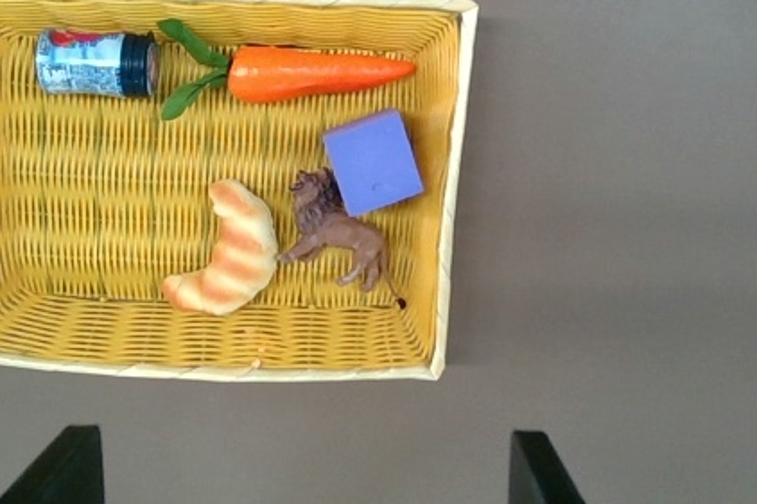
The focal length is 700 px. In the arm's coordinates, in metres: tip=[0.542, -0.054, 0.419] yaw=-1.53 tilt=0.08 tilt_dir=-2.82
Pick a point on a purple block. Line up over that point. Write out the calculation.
Purple block: at (374, 162)
Spot straight below the gripper: (329, 172)
Error right in the picture ≈ 0.033 m
Error up in the picture ≈ 0.014 m
Picture right, in the arm's axes = (cos(yaw), sin(yaw)) = (cos(-1.53), sin(-1.53)) = (0.041, -0.999)
Picture up, in the arm's axes = (-sin(yaw), cos(yaw)) = (0.999, 0.041)
Move = error right × picture right + error up × picture up = 0.033 × (0.041, -0.999) + 0.014 × (0.999, 0.041) = (0.015, -0.032) m
New position = tip + move = (0.542, -0.054) + (0.015, -0.032) = (0.557, -0.086) m
Length of the move = √(0.015² + (-0.032)²) = 0.035 m
Lined up to begin with (within 0.02 m)? 0.035 ≥ 0.02, so no
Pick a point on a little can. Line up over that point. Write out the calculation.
Little can: at (97, 65)
Spot straight below the gripper: (329, 172)
Error right in the picture ≈ -0.165 m
Error up in the picture ≈ 0.086 m
Picture right, in the arm's axes = (cos(yaw), sin(yaw)) = (cos(-1.53), sin(-1.53)) = (0.041, -0.999)
Picture up, in the arm's axes = (-sin(yaw), cos(yaw)) = (0.999, 0.041)
Move = error right × picture right + error up × picture up = -0.165 × (0.041, -0.999) + 0.086 × (0.999, 0.041) = (0.079, 0.168) m
New position = tip + move = (0.542, -0.054) + (0.079, 0.168) = (0.621, 0.114) m
Length of the move = √(0.079² + 0.168²) = 0.186 m
Lined up to begin with (within 0.02 m)? 0.186 ≥ 0.02, so no
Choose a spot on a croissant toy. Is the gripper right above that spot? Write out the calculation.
Croissant toy: at (226, 250)
Spot straight below the gripper: (329, 172)
Error right in the picture ≈ -0.082 m
Error up in the picture ≈ -0.059 m
Picture right, in the arm's axes = (cos(yaw), sin(yaw)) = (cos(-1.53), sin(-1.53)) = (0.041, -0.999)
Picture up, in the arm's axes = (-sin(yaw), cos(yaw)) = (0.999, 0.041)
Move = error right × picture right + error up × picture up = -0.082 × (0.041, -0.999) + (-0.059) × (0.999, 0.041) = (-0.062, 0.079) m
New position = tip + move = (0.542, -0.054) + (-0.062, 0.079) = (0.480, 0.025) m
Length of the move = √((-0.062)² + 0.079²) = 0.100 m
Lined up (within 0.02 m)? 0.100 ≥ 0.02, so no
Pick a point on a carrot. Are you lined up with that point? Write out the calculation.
Carrot: at (318, 76)
Spot straight below the gripper: (329, 172)
Error right in the picture ≈ -0.007 m
Error up in the picture ≈ 0.075 m
Picture right, in the arm's axes = (cos(yaw), sin(yaw)) = (cos(-1.53), sin(-1.53)) = (0.041, -0.999)
Picture up, in the arm's axes = (-sin(yaw), cos(yaw)) = (0.999, 0.041)
Move = error right × picture right + error up × picture up = -0.007 × (0.041, -0.999) + 0.075 × (0.999, 0.041) = (0.075, 0.010) m
New position = tip + move = (0.542, -0.054) + (0.075, 0.010) = (0.617, -0.044) m
Length of the move = √(0.075² + 0.010²) = 0.076 m
Lined up (within 0.02 m)? 0.076 ≥ 0.02, so no
